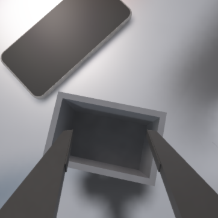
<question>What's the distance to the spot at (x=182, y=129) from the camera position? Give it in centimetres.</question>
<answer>26.5cm.</answer>
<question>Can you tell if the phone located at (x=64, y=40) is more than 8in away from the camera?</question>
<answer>Yes.</answer>
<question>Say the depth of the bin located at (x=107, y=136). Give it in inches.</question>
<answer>10.3in.</answer>
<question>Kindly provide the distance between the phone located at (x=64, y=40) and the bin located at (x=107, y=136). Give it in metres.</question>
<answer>0.122m.</answer>
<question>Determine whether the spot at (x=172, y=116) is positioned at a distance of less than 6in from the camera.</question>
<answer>No.</answer>
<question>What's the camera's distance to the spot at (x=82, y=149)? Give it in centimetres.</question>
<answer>26.0cm.</answer>
